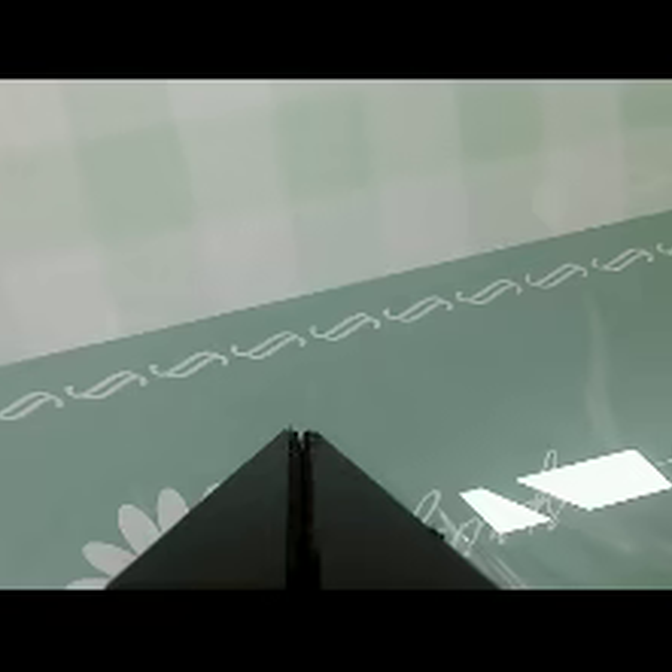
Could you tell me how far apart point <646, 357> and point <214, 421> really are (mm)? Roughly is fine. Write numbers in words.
Two hundred eighteen millimetres

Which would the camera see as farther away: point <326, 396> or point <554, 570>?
Point <554, 570>

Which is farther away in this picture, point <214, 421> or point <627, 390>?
Point <627, 390>

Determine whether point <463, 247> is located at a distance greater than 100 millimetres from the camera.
Yes

